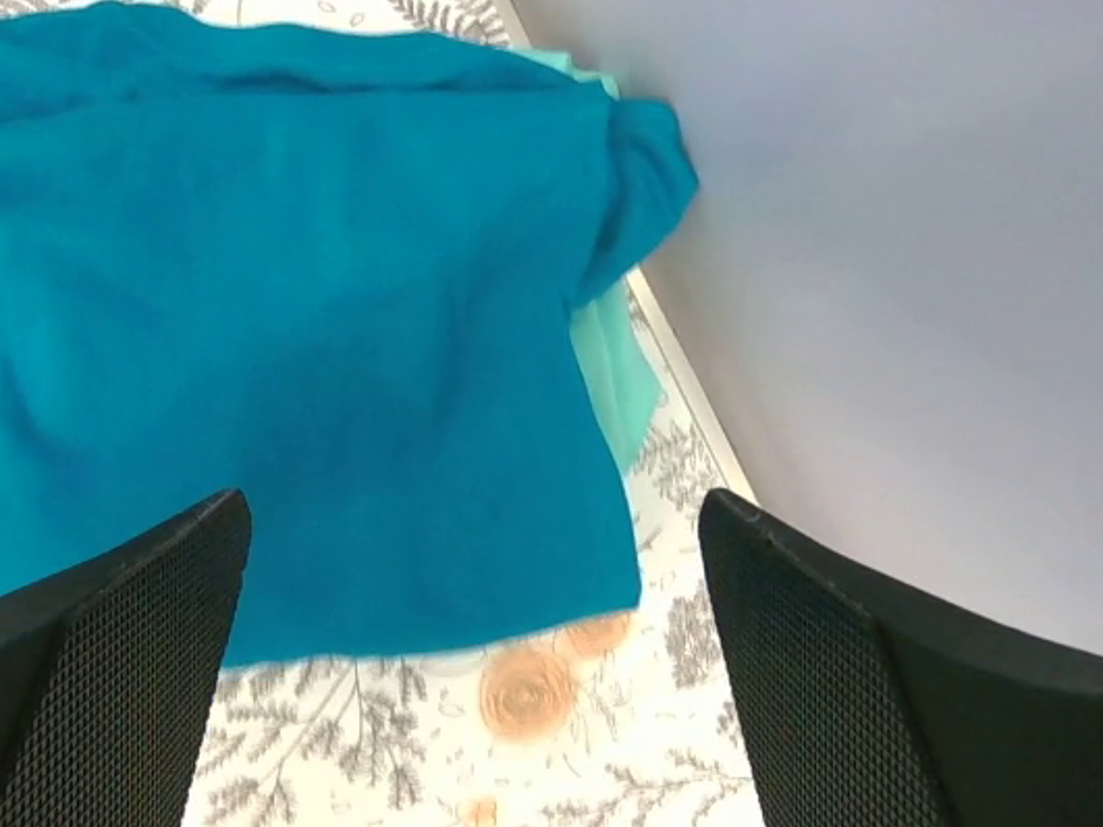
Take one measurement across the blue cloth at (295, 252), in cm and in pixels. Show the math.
Real size ~ 21.8 cm
Endpoints: (254, 660), (318, 31)
Size in pixels = sqrt((318 - 254)**2 + (660 - 31)**2) = 632 px
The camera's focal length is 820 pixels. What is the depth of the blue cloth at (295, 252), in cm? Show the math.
Depth = focal length * real size / size in pixels = 820 * 21.8 / 632 = 28.3 cm
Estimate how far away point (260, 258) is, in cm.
26.9
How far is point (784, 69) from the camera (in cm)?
21.7
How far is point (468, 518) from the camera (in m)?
0.276
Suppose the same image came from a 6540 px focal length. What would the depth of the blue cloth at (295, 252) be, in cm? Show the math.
Depth = focal length * real size / size in pixels = 6540 * 21.8 / 632 = 225.6 cm
